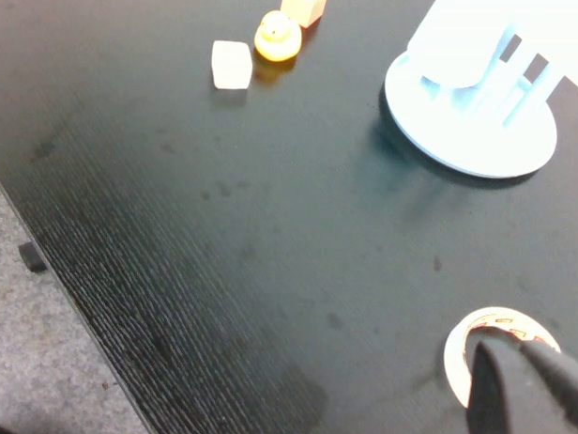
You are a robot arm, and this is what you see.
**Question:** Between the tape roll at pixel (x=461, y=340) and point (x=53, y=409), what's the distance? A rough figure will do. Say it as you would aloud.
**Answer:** Eighty-one centimetres.

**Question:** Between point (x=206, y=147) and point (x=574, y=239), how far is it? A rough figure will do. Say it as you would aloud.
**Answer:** Thirty-six centimetres.

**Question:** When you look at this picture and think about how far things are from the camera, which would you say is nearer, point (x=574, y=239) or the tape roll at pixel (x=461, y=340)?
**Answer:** The tape roll at pixel (x=461, y=340).

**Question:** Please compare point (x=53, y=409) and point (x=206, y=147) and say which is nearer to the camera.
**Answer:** Point (x=206, y=147).

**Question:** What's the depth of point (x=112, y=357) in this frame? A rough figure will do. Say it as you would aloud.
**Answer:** Forty centimetres.

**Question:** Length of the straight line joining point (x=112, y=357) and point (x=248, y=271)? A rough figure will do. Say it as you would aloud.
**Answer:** Twelve centimetres.

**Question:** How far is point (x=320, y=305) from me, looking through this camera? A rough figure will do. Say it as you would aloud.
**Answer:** Forty-five centimetres.

